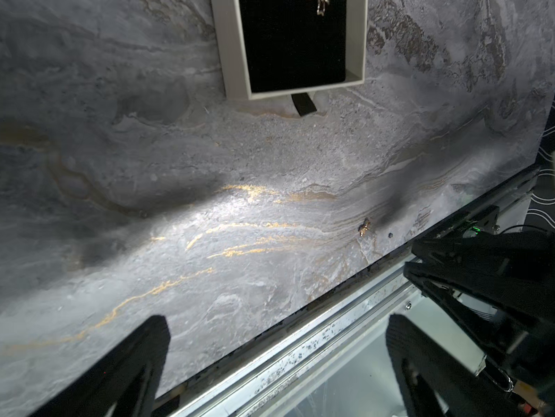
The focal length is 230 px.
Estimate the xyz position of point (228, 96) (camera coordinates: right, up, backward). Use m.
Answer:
(-0.026, 0.056, -0.121)

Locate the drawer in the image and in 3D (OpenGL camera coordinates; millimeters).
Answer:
(235, 54), at (-19, 64, -100)

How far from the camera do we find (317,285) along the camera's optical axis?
215 mm

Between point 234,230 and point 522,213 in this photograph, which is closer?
point 234,230

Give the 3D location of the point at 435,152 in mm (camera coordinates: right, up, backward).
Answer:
(172, 58, -249)

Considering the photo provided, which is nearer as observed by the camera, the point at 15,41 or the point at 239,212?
the point at 15,41

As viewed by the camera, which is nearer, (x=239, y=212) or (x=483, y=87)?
(x=239, y=212)

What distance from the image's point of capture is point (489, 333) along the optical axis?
17.0 cm

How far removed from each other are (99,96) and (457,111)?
0.317 m

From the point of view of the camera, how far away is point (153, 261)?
134 millimetres

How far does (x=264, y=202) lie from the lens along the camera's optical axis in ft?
0.520

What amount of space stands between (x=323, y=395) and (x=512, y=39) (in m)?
0.447

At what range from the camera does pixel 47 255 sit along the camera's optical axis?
109mm

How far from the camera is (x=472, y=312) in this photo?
180mm

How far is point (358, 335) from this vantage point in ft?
0.903

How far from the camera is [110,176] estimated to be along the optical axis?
0.111 meters

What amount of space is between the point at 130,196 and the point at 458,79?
0.309 meters

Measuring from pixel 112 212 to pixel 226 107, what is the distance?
7.7cm
